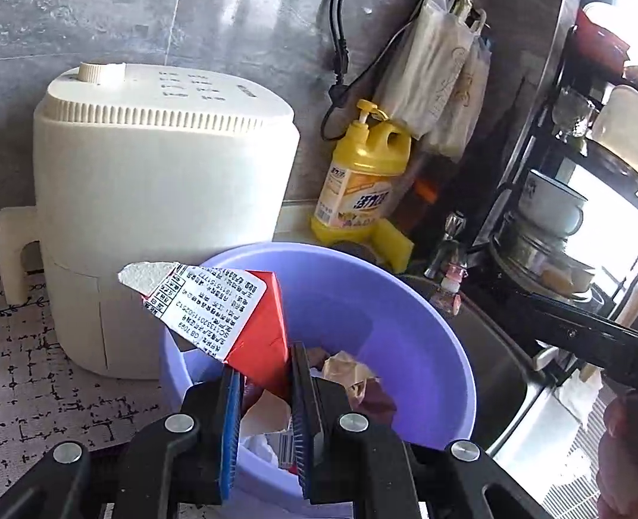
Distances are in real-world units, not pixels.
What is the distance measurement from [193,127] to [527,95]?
647mm

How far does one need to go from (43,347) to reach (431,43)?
65.7 cm

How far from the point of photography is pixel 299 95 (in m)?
0.489

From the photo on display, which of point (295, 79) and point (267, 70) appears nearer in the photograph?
point (267, 70)

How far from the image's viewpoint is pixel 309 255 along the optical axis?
28.0 centimetres

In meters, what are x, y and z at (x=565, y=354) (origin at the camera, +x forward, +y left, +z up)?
(0.515, -0.435, -0.159)

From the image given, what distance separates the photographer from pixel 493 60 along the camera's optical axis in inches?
23.36

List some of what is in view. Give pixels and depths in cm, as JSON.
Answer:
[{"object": "cream air fryer", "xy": [162, 214], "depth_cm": 21.3}, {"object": "lilac bin", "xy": [437, 333], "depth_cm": 25.5}, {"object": "red carton", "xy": [257, 328], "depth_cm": 10.6}]

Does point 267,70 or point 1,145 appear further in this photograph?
point 267,70

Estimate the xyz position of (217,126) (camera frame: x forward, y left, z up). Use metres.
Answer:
(0.201, 0.058, 0.079)

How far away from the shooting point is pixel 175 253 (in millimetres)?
234

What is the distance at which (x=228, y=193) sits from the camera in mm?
231

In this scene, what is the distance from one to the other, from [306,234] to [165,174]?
432 millimetres

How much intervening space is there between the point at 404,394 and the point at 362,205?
378mm

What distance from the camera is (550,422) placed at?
1.435ft

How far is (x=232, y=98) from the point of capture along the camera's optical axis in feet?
0.794

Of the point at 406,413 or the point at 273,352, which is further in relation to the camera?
the point at 406,413

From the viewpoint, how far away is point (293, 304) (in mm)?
294
